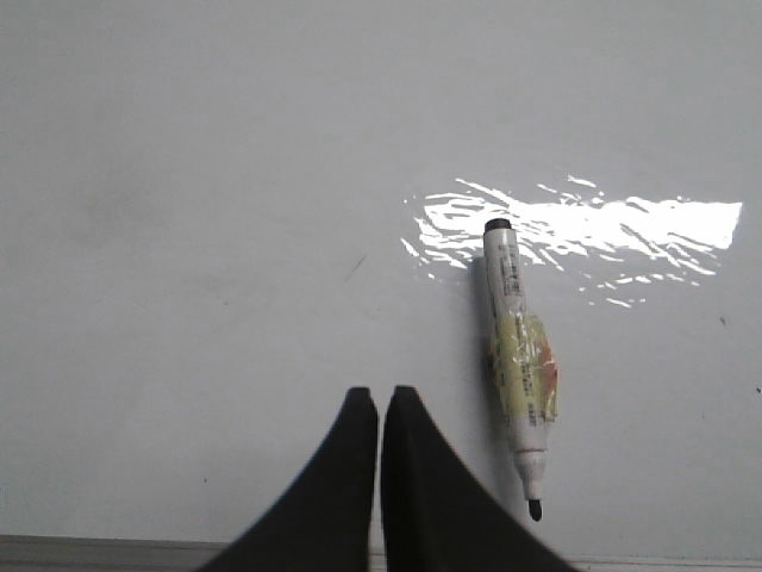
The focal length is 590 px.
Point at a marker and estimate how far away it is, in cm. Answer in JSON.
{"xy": [522, 358], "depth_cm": 25.1}
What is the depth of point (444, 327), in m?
0.282
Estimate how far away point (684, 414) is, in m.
0.267
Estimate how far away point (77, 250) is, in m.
0.296
